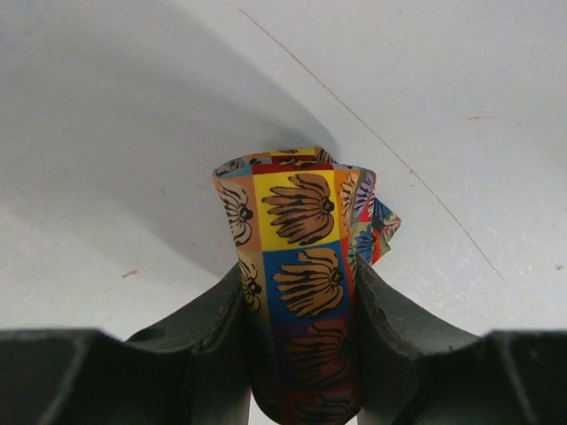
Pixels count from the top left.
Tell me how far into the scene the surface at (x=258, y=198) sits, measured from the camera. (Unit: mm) 100 mm
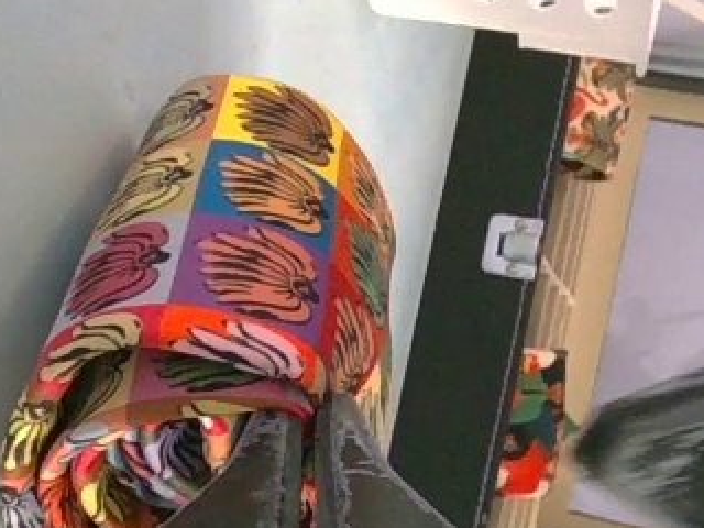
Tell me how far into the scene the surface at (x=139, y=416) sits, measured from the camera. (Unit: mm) 131 mm
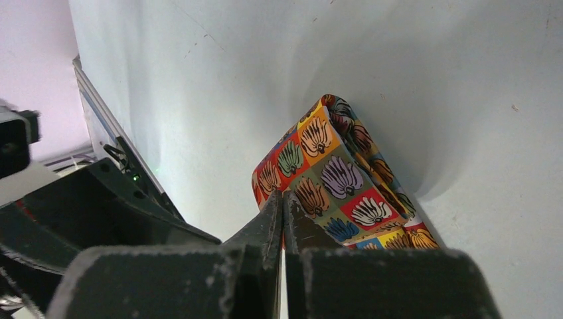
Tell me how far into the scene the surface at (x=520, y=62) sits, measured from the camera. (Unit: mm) 106 mm
